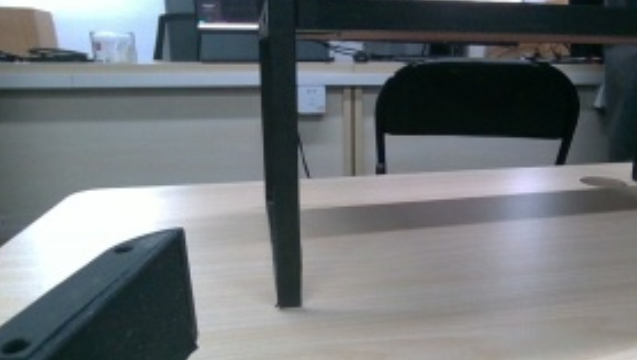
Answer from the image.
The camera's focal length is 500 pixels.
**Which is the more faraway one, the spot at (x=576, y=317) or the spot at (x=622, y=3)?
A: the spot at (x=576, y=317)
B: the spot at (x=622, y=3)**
B: the spot at (x=622, y=3)

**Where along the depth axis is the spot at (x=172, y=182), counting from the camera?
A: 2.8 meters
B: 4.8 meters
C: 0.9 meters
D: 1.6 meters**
D: 1.6 meters

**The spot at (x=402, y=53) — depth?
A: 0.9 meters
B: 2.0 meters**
B: 2.0 meters

